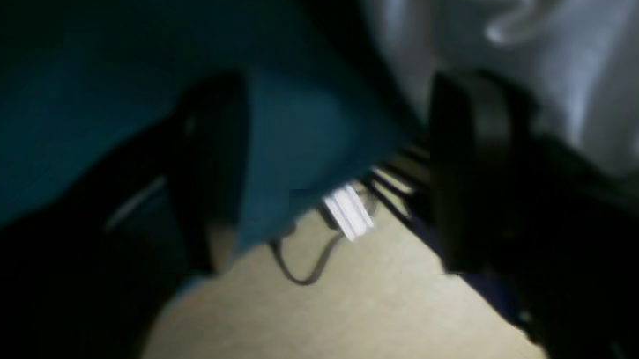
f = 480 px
the surface at (389, 68) depth (from camera) = 0.120 metres
measured depth of the surface at (24, 115) = 0.100 metres
the surface at (169, 17) z-depth = 0.102 metres
farther one between the surface at (42, 162) and the surface at (471, 304) = the surface at (471, 304)
depth at the surface at (380, 147) = 0.132 metres
